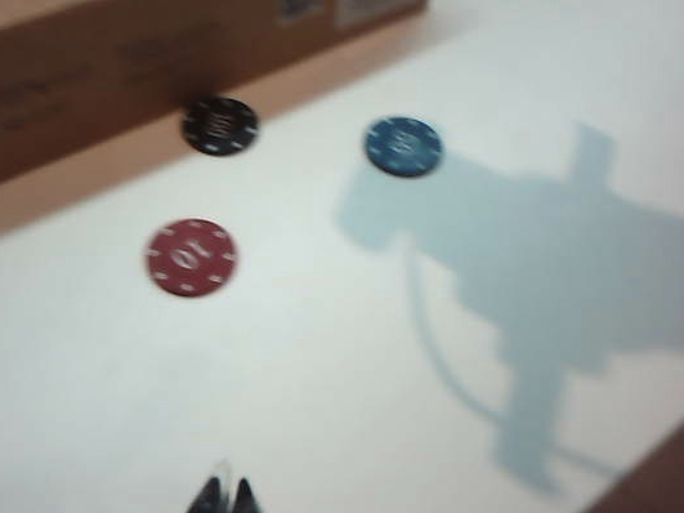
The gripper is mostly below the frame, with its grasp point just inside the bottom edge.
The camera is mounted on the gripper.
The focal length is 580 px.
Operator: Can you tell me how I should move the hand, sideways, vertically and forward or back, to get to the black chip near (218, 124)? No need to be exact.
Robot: 2 centimeters left, 0 centimeters up, 22 centimeters forward
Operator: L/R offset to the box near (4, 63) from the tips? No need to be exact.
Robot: 10 centimeters left
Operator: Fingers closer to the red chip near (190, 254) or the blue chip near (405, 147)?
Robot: the red chip
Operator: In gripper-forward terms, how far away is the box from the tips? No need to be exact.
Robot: 17 centimeters
